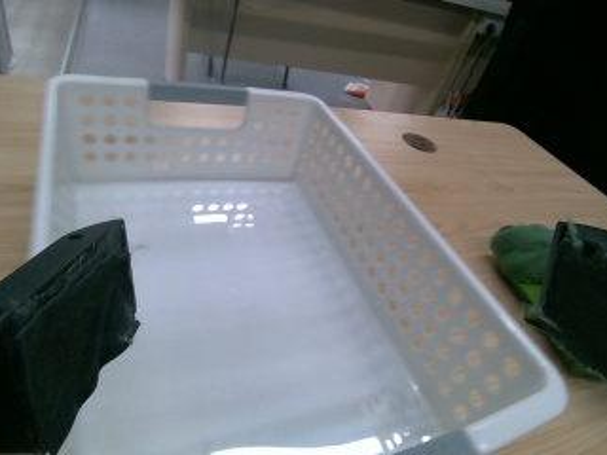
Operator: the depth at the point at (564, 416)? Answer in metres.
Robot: Roughly 0.274 m.
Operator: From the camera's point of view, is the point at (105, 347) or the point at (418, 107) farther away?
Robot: The point at (418, 107) sits farther back.
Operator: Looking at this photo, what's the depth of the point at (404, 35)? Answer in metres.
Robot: Estimated at 1.663 m.
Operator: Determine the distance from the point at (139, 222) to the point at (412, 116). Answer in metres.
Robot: 0.464 m
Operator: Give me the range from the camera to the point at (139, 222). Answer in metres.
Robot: Maybe 0.307 m.
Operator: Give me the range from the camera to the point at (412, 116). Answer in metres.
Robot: 0.630 m from the camera.
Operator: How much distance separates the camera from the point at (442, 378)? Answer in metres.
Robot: Roughly 0.243 m.
